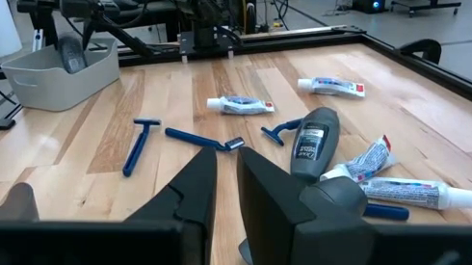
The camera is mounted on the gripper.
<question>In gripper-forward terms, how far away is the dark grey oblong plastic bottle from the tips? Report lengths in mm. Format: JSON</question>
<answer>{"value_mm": 199}</answer>
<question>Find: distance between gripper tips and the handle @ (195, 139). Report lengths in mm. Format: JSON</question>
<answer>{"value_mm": 312}</answer>
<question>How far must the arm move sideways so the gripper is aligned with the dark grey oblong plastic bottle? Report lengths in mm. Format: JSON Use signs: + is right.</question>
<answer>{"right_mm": 114}</answer>
